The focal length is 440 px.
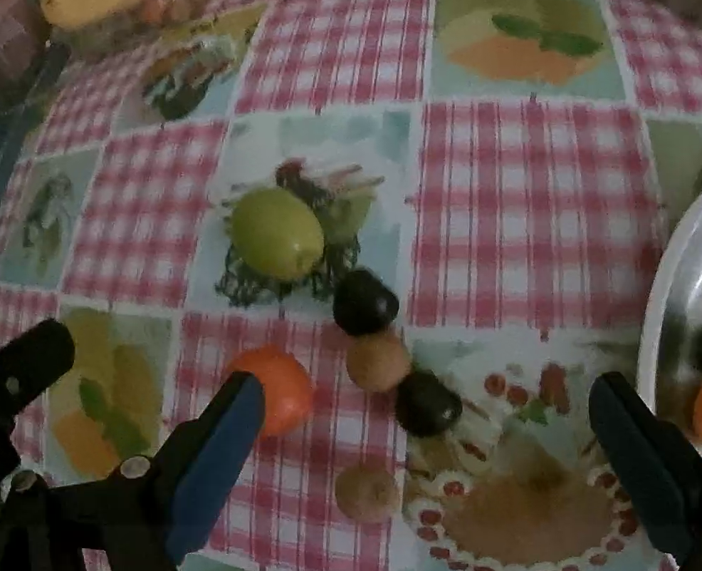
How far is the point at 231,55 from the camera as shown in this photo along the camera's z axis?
277mm

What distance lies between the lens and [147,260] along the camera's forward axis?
0.24 metres

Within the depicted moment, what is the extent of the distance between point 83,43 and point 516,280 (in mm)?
439

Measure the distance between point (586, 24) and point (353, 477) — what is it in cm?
28.2

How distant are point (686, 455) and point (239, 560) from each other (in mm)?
198

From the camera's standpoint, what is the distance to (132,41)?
33.6cm

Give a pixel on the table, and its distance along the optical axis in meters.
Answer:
(526, 167), 0.195 meters

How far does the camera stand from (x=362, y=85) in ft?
0.77

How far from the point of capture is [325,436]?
0.19 meters

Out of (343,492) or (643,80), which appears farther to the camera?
(643,80)

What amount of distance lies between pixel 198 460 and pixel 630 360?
0.555 feet

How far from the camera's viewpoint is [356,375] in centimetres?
17.3

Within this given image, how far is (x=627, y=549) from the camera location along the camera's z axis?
0.14m

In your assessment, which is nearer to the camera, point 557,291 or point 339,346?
point 557,291

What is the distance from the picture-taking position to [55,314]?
25.9 cm

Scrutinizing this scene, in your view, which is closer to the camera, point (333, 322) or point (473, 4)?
point (333, 322)

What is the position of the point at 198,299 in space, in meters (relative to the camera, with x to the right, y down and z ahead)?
(-0.083, 0.008, 0.227)

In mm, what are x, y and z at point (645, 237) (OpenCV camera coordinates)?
(136, -21, 169)
